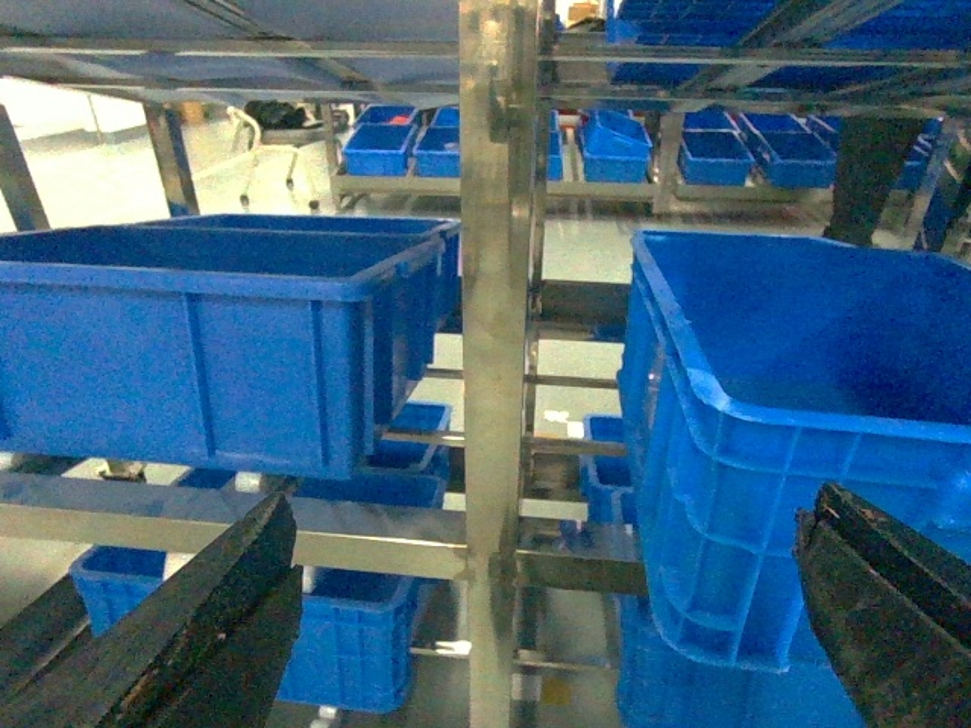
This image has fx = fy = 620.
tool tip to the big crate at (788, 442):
22.1 cm
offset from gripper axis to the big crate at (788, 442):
12.4 cm right; 10.0 cm down
